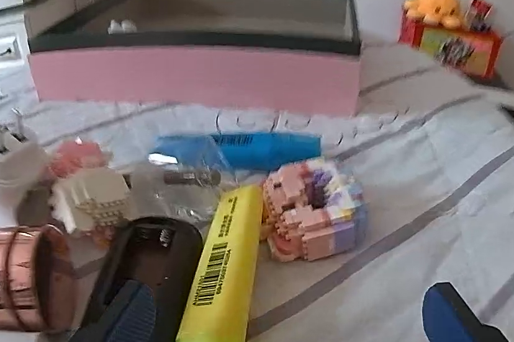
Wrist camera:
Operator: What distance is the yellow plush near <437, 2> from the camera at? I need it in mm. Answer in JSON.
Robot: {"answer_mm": 1035}
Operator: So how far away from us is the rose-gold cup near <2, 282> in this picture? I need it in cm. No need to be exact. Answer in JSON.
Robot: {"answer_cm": 11}
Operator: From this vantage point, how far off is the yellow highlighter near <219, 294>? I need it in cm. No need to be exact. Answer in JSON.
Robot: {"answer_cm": 13}
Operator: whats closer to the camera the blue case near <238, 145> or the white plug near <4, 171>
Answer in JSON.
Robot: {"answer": "white plug"}
